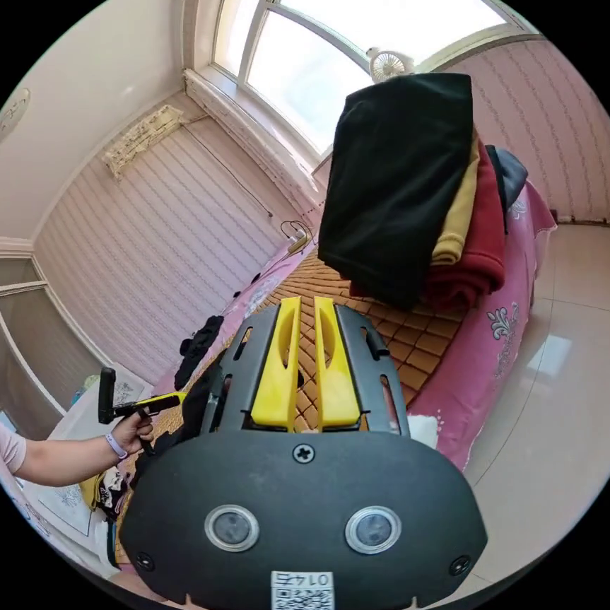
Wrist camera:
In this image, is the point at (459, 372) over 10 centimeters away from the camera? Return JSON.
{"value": true}
